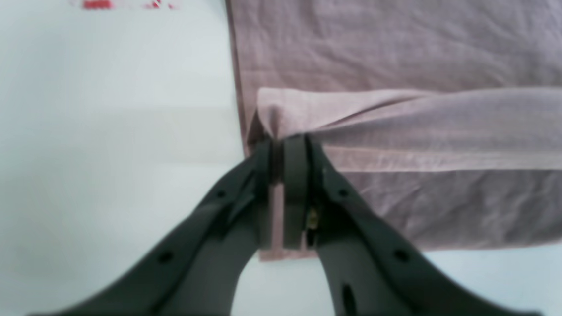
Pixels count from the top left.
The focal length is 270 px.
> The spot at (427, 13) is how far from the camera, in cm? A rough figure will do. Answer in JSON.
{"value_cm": 19}
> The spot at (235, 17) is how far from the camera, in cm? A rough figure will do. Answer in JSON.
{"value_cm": 20}
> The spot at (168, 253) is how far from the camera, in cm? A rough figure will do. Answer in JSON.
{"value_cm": 6}
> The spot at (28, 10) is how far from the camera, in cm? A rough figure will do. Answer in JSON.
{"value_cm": 23}
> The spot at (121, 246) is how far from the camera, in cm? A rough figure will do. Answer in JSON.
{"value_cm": 21}
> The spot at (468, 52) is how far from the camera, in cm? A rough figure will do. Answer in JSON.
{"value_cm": 19}
